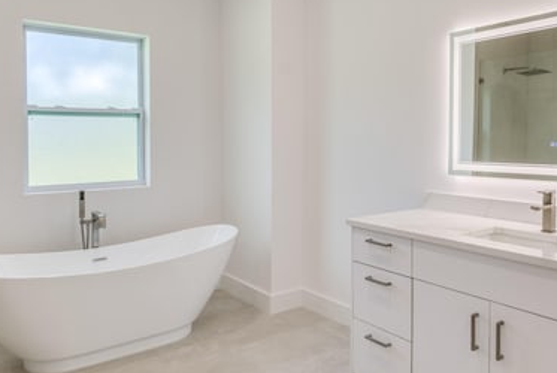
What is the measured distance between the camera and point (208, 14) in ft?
13.5

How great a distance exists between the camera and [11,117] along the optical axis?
3.37m

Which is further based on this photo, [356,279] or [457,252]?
[356,279]

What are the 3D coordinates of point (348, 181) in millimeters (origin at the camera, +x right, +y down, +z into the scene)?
(495, -41, 3358)

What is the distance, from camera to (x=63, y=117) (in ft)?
12.1

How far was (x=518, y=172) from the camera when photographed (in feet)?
7.68

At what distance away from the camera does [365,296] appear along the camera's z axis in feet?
7.81

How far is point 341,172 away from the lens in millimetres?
3418

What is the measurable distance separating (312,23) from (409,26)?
3.12 ft

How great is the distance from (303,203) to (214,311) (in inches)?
41.5

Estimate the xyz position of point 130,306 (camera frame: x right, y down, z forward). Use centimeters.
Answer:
(-84, 69, 292)

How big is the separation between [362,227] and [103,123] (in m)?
2.44

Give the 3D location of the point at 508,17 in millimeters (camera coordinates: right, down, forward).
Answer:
(1169, -862, 2334)

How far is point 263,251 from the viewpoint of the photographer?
380 centimetres

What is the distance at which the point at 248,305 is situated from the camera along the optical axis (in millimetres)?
3912

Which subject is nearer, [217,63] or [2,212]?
[2,212]

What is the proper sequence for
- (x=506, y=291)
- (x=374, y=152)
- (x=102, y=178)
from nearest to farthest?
(x=506, y=291) → (x=374, y=152) → (x=102, y=178)

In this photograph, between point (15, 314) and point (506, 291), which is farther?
point (15, 314)

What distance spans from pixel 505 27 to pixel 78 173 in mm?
3107

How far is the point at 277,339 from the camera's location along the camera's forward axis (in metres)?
3.23

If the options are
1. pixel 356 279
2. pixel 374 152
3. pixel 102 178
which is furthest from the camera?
pixel 102 178

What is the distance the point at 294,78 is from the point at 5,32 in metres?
1.98

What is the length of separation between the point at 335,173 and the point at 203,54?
1.62 meters
